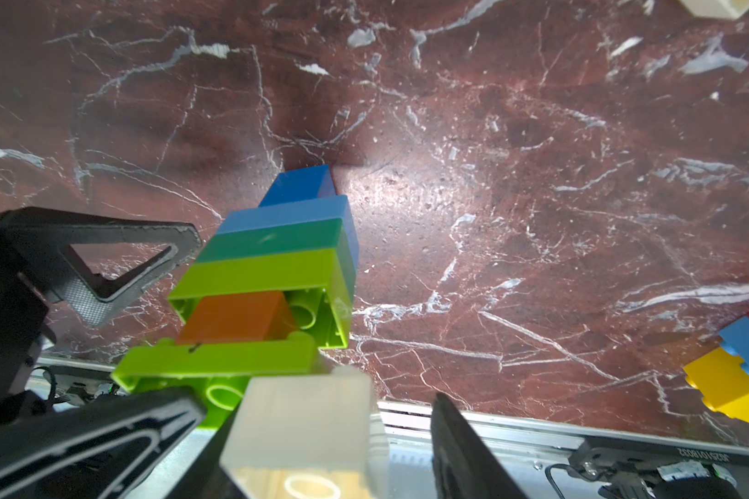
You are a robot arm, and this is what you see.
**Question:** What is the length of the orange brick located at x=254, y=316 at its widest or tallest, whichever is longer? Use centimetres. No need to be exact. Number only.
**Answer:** 4

